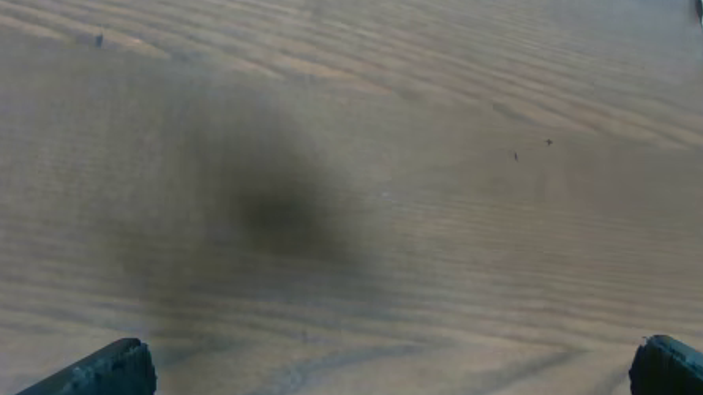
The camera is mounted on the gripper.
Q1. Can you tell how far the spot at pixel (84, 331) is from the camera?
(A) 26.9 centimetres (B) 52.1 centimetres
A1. (A) 26.9 centimetres

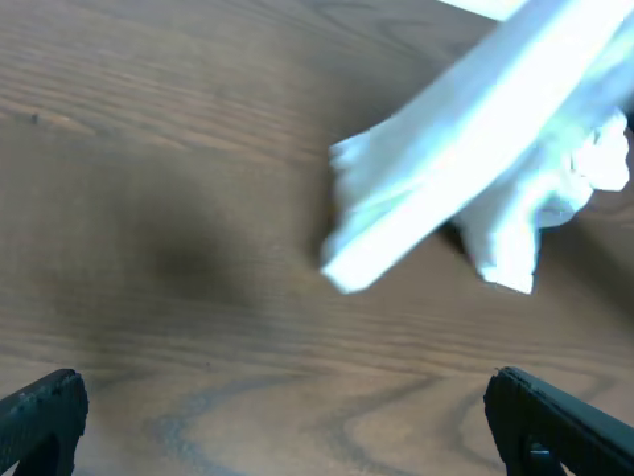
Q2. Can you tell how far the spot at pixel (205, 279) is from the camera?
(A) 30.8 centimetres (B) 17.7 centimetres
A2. (A) 30.8 centimetres

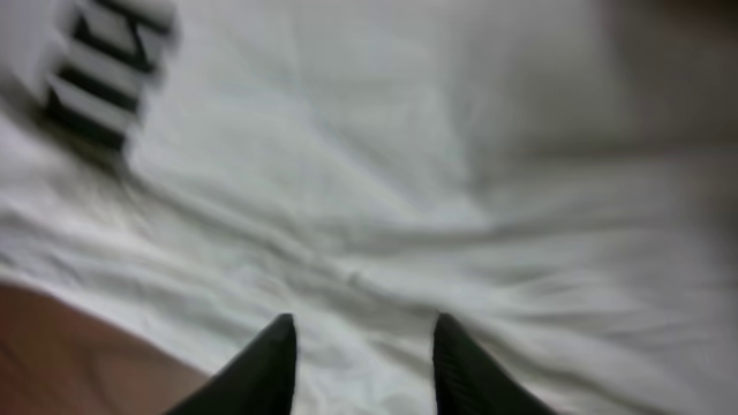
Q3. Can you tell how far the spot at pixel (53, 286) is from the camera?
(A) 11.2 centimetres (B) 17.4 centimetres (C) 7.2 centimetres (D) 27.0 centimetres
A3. (D) 27.0 centimetres

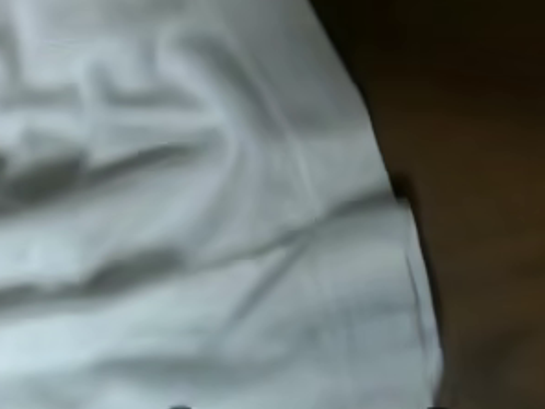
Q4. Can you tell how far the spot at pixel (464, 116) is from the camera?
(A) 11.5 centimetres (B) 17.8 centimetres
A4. (B) 17.8 centimetres

